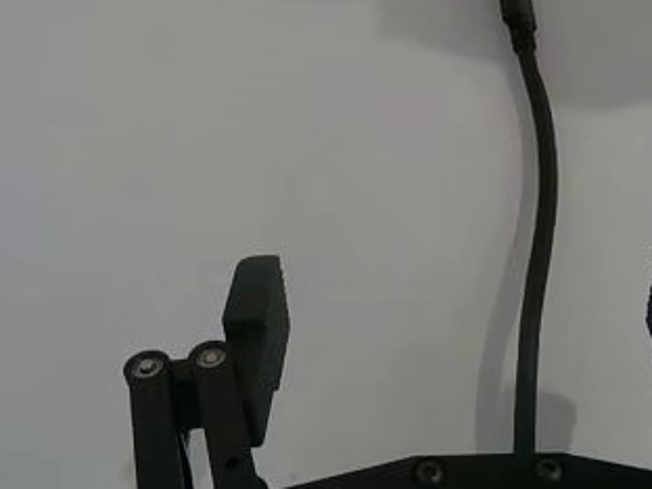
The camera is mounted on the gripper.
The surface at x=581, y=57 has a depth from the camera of 11.1 inches.
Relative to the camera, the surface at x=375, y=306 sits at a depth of 10.2 inches.
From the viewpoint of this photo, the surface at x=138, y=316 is 10.6 inches away.
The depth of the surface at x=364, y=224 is 10.7 inches.
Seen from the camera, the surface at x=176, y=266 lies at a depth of 10.8 inches.
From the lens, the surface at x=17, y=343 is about 11.0 inches away.
